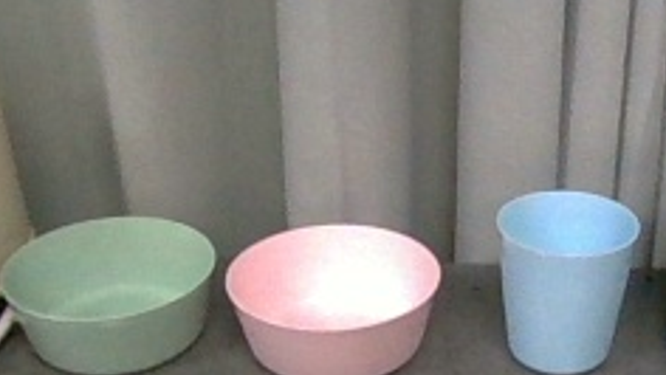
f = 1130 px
How wide should I open the fingers to get around the green bowl at (x=142, y=260)?
A. 18 cm
B. 11 cm
Answer: B. 11 cm
